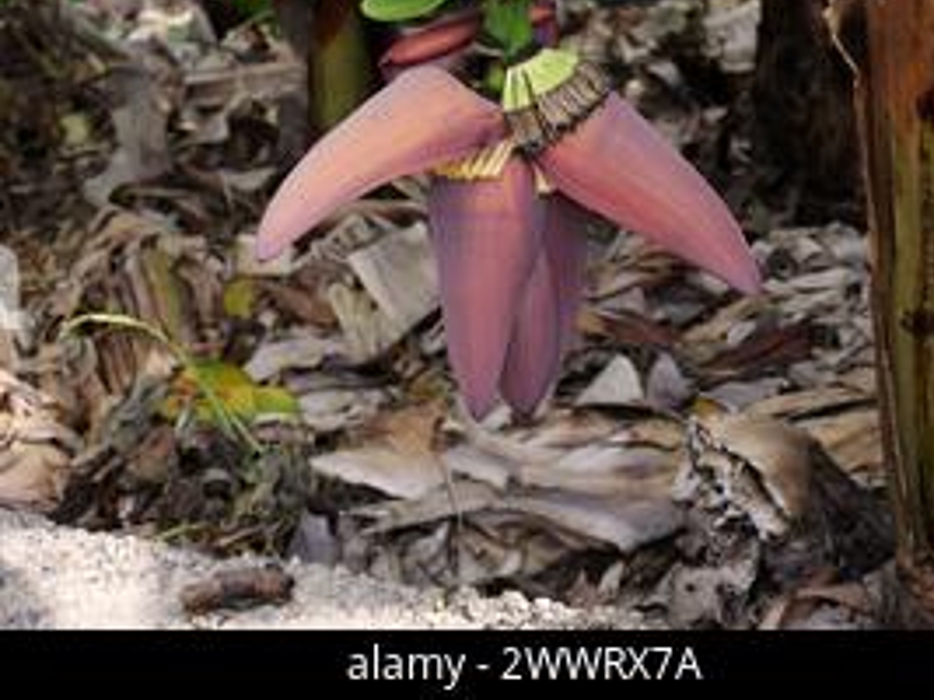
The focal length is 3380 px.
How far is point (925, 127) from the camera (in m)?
3.429
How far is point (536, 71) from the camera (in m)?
3.111
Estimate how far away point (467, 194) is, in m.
3.087
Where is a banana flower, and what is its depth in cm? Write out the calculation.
Location: (512, 208)
Edges: (292, 173), (746, 246)
Apparent size = sqrt((746 - 292)^2 + (246 - 173)^2) = 460 px
Physical size: about 41.9 cm
Depth = focal length * physical size / apparent size = 3380 * 41.9 / 460 = 307.9 cm
